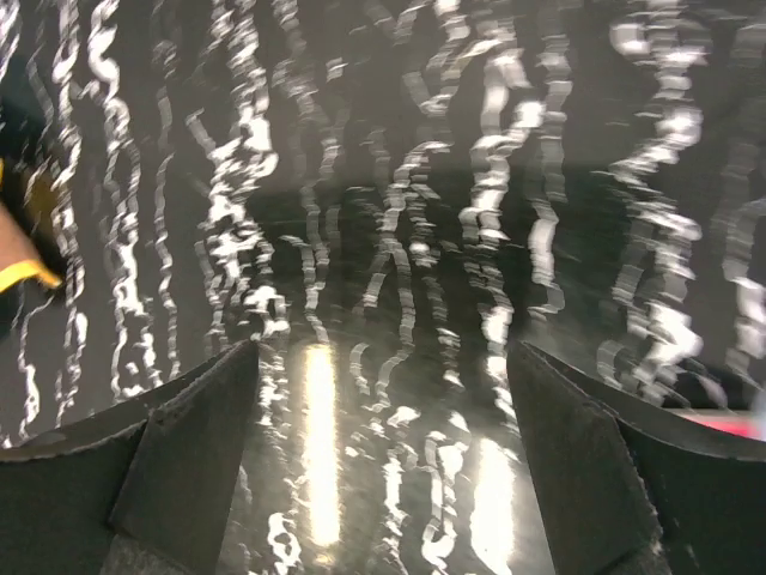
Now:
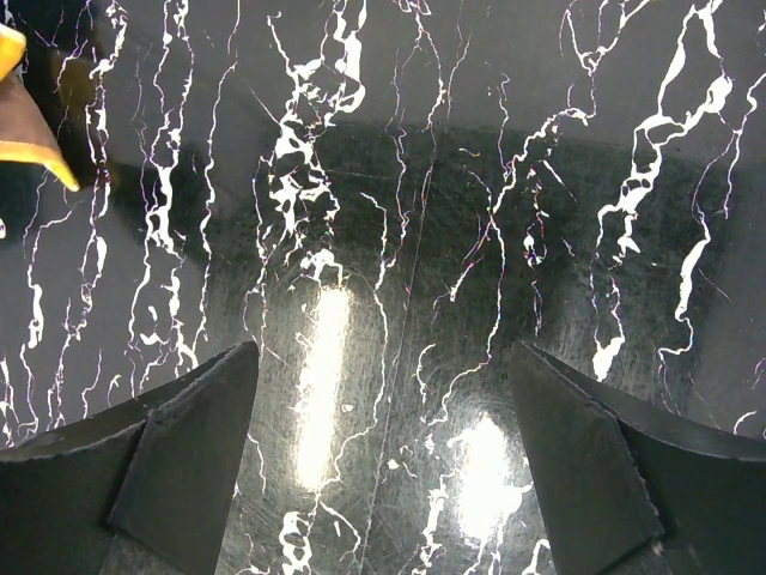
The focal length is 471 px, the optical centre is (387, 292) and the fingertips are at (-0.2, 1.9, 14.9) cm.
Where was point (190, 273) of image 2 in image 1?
[161, 328]
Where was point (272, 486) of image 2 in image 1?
[257, 496]
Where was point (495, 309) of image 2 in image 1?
[405, 306]
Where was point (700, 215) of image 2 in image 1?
[540, 202]
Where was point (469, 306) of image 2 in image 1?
[387, 308]
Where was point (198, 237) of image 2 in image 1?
[160, 297]
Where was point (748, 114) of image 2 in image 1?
[562, 124]
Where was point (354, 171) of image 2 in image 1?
[278, 220]
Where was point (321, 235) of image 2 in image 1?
[262, 275]
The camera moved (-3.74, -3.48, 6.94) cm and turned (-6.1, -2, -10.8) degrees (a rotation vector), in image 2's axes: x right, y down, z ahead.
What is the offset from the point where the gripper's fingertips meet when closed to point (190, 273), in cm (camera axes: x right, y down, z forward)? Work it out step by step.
In image 1: (161, 328)
Lens distortion: small
With the camera's turn undone = (161, 328) rotated by (6.1, 2, 10.8) degrees = (182, 237)
Disparity in y = 237 − 273 = -36 px
Pixels from centre = 237 − 292 = -55 px
Depth = (focal length × move down − pixels from centre × move ahead) ÷ disparity = (471 × (-3.48) − (-55) × 6.94) ÷ (-36) = (-1639.08 − (-381.7)) ÷ (-36) = -1257.38 ÷ (-36) = 34.9 cm
Right of the camera = (x − centre x) × depth ÷ focal length = (190 − 387) × 34.9 ÷ 471 = -14.6 cm
Down from the camera = (y − centre y) × depth ÷ focal length = (273 − 292) × 34.9 ÷ 471 = -1.4 cm
Offset = (right, down, depth) − fingertips = (-14.6, -1.4, 34.9) − (-0.2, 1.9, 14.9) = (-14.4, -3.3, 20.0) cm
Would the fingertips close on that exact spot? no
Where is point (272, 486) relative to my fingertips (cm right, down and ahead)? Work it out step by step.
In image 1: (257, 496)
Lens distortion: small
With the camera's turn undone = (257, 496) rotated by (6.1, 2, 10.8) degrees = (249, 413)
Disparity in y = 413 − 486 = -73 px
Pixels from centre = 413 − 292 = 121 px
Depth = (focal length × move down − pixels from centre × move ahead) ÷ disparity = (471 × (-3.48) − 121 × 6.94) ÷ (-73) = (-1639.08 − 839.74) ÷ (-73) = -2478.82 ÷ (-73) = 34.0 cm
Right of the camera ≈ -8.4 cm
Down from the camera ≈ 14.2 cm
Offset = (right, down, depth) − fingertips = (-8.4, 14.2, 34.0) − (-0.2, 1.9, 14.9) = (-8.2, 12.3, 19.1) cm
Would the fingertips close on that exact spot? no
